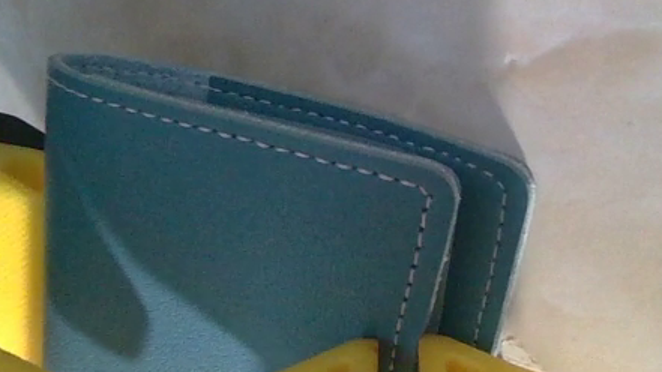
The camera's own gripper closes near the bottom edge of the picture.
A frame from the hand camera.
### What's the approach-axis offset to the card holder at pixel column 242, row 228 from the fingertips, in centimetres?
0.9 centimetres

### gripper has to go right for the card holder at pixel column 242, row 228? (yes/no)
No

